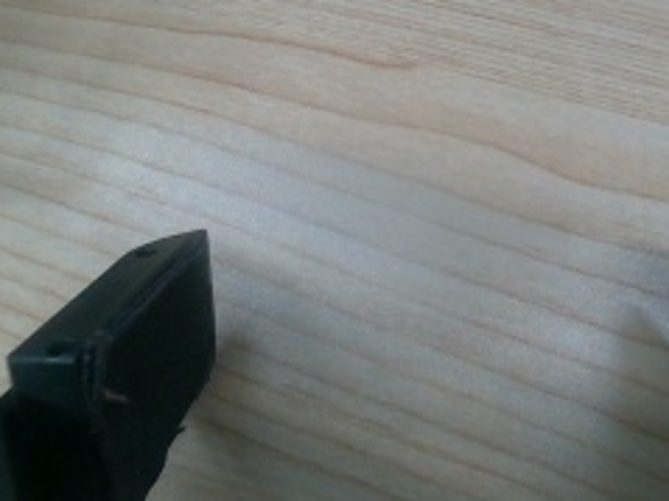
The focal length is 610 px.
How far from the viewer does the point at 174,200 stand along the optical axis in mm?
120

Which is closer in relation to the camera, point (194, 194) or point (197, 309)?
point (197, 309)

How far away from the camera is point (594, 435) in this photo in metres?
0.094

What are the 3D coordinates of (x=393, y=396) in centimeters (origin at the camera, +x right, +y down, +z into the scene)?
(1.0, 2.4, 10.0)

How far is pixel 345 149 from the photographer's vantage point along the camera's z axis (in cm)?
12.3

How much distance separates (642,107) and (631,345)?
0.053 metres

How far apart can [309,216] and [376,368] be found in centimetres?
3.2

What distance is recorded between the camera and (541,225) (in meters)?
0.112

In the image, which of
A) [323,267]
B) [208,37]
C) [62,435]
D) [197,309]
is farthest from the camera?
[208,37]

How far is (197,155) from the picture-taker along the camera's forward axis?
0.125 metres

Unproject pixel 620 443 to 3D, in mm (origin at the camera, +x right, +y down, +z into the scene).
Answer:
(45, 31, 93)

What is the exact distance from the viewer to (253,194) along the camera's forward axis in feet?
0.392

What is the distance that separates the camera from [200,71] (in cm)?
13.5

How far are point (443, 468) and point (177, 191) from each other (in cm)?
7.1

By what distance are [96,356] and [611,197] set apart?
94 millimetres

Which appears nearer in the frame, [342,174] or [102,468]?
[102,468]

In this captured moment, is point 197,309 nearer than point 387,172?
Yes

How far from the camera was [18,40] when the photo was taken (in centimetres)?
14.3

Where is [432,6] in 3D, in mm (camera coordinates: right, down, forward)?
(23, -57, 139)

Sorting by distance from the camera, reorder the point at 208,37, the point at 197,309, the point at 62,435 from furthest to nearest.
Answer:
the point at 208,37
the point at 197,309
the point at 62,435

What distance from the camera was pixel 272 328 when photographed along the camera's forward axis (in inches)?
4.20

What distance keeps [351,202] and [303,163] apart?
0.044 ft
